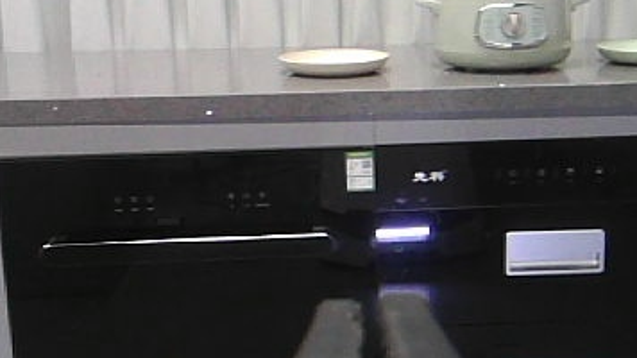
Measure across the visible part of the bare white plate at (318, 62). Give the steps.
Real size ≈ 17.6 cm
Edge pixels: (281, 62), (385, 62)
Size in pixels = 385 - 281 = 104 px
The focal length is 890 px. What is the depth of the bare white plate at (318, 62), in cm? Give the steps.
Depth = focal length · real size / size in pixels = 890 · 17.6 / 104 = 150.6 cm
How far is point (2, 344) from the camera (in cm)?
141.4
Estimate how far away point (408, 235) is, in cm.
142.3
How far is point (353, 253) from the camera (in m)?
1.423
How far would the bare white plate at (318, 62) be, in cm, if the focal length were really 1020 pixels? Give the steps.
Depth = focal length · real size / size in pixels = 1020 · 17.6 / 104 = 172.6 cm
